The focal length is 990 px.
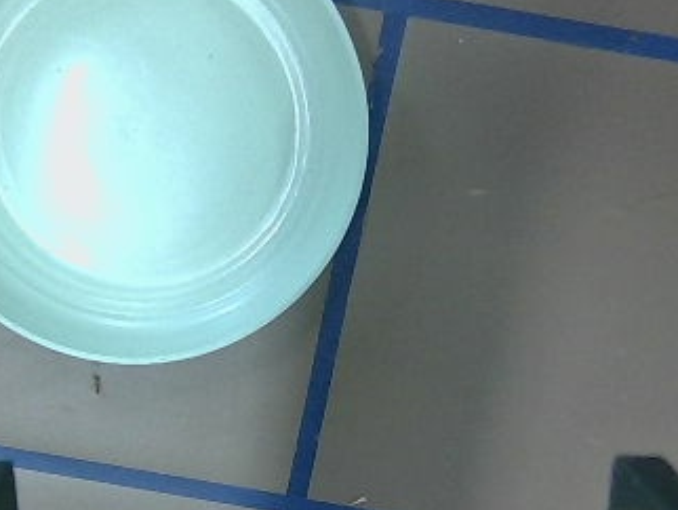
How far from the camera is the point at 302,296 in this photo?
44.5 cm

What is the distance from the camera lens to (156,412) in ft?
1.494

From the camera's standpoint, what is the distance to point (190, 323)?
0.425m

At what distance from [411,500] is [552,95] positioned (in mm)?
197

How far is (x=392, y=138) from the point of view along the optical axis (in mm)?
429

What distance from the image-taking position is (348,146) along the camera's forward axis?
40.9 cm

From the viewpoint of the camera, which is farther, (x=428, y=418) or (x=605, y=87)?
(x=428, y=418)

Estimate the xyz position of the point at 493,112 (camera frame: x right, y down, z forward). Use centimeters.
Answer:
(6.5, -6.1, 42.9)

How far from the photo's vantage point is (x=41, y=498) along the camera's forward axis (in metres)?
0.463

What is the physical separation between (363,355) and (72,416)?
0.455ft

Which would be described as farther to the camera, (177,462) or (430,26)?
(177,462)

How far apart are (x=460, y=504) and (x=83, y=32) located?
0.906 ft

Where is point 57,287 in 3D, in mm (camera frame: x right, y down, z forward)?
(-123, 14, 423)

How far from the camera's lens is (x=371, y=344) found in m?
0.452

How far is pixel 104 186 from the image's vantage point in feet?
1.378

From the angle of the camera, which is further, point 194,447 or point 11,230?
point 194,447

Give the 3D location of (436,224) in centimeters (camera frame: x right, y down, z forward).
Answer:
(4.3, -1.3, 44.0)

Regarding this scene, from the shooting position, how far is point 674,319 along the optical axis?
45.7 cm

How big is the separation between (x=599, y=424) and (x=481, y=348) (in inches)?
2.62

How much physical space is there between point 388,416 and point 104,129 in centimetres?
18.4
